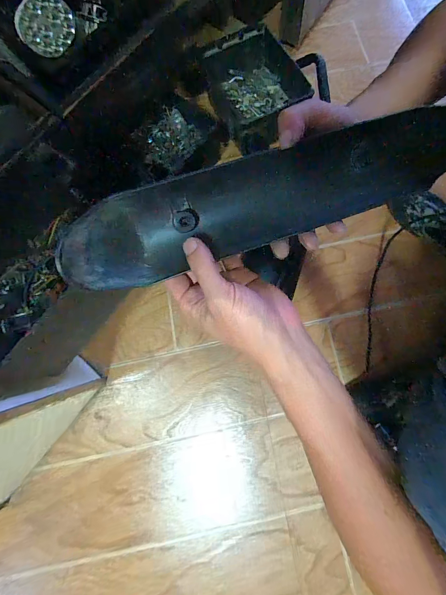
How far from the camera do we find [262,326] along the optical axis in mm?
264

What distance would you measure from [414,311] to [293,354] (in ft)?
1.518

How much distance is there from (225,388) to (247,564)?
261mm

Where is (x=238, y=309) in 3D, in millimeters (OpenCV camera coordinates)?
(15, 4, 261)

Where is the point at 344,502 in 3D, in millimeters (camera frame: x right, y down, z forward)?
(98, 152, 277)

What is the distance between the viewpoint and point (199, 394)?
25.63 inches

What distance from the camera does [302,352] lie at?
10.79 inches

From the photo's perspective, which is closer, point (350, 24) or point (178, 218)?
point (178, 218)

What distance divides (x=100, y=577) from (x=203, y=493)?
202 mm

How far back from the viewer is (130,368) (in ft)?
2.171

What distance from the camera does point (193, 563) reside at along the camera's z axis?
621 millimetres

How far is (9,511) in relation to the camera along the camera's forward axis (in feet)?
2.170

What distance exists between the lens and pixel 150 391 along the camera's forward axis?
2.157ft

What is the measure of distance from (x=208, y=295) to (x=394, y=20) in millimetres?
958

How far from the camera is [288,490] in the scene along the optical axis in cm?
60.8

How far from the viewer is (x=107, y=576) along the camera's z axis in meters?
0.636

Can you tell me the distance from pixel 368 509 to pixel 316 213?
0.785ft

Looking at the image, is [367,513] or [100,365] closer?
[367,513]

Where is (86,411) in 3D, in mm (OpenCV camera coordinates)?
(-246, 191, 662)

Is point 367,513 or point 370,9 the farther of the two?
point 370,9

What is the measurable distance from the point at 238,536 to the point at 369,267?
0.523 m
